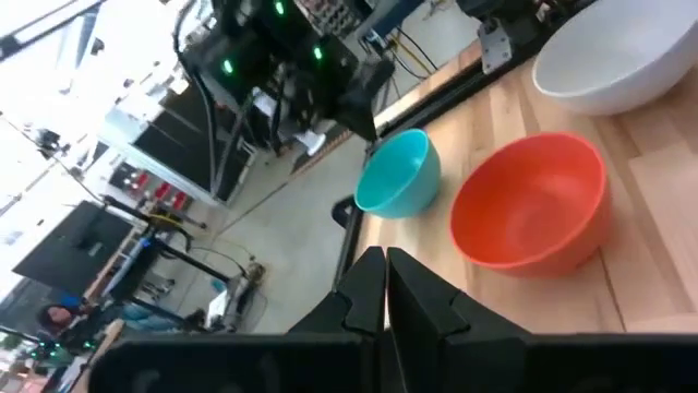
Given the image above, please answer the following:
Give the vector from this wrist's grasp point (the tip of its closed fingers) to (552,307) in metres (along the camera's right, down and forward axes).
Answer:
(0.171, 0.078, 0.208)

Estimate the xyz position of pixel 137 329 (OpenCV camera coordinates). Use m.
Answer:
(-1.680, 1.013, 2.743)

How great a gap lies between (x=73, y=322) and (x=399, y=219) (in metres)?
3.112

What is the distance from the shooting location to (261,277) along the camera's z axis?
315.9 centimetres

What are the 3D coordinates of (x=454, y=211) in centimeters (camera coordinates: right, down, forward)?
(10.8, 1.2, 37.5)

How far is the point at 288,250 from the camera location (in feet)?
10.015

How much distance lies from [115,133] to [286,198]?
2.427 metres

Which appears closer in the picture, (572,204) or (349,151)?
(572,204)

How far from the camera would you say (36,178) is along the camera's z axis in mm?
3859

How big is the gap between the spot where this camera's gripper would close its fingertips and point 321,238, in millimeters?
2615

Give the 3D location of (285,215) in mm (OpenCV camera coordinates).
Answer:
(-674, 159, 3567)

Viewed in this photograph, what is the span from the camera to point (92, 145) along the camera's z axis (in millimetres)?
4251

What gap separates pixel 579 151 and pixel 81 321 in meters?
3.291

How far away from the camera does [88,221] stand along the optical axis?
2776mm

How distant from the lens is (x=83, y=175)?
4173mm

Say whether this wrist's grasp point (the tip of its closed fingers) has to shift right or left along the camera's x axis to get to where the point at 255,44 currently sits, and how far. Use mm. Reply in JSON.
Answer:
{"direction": "left", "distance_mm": 107}

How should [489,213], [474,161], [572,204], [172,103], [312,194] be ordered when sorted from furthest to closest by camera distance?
[172,103], [312,194], [474,161], [489,213], [572,204]

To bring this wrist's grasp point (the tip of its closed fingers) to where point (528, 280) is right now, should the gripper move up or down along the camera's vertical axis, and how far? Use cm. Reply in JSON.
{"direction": "down", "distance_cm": 6.1}

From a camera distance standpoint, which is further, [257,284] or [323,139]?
[323,139]

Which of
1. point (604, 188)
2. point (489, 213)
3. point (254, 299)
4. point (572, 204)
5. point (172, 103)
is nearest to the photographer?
point (604, 188)

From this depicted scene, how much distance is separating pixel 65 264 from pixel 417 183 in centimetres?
314.5

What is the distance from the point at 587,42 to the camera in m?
0.411

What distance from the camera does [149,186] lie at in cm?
467.9

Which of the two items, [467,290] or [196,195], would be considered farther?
[196,195]

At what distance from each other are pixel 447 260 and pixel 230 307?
2.993m

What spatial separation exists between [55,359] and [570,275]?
3.388m

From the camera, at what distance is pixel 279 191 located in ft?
13.766
